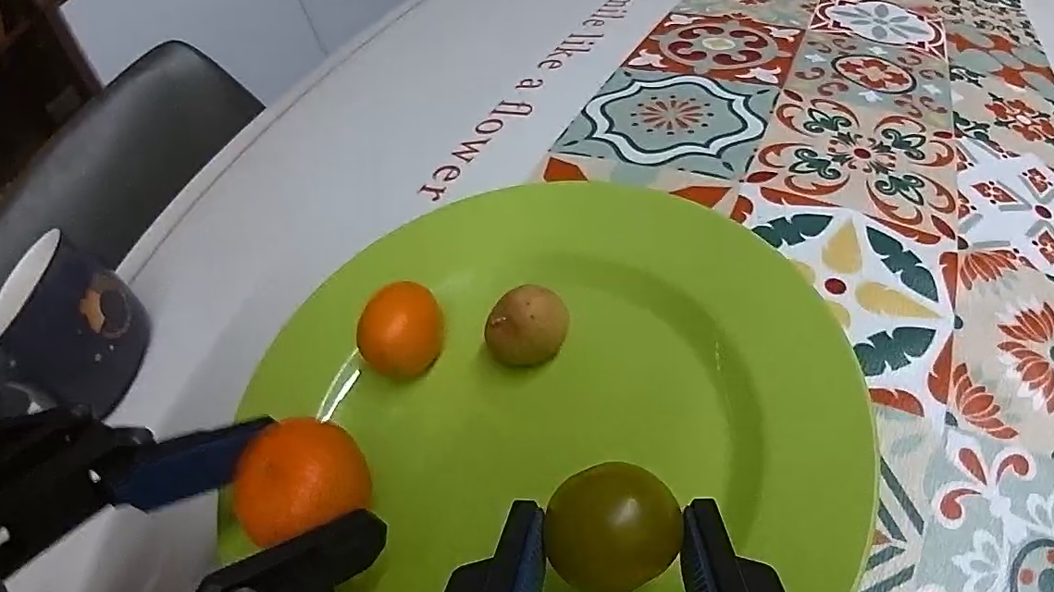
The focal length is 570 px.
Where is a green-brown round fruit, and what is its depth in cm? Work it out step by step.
Pixel: (612, 525)
Edge pixels: (551, 562), (670, 493)
Size in pixels = √((670 - 551)² + (562 - 493)²) = 138 px
Actual size ≈ 2.8 cm
Depth = focal length · actual size / size in pixels = 570 · 2.8 / 138 = 11.6 cm
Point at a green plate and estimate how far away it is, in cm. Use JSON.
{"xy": [704, 366], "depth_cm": 18.5}
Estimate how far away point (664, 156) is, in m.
0.259
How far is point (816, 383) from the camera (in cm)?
16.4
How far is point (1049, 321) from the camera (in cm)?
18.3
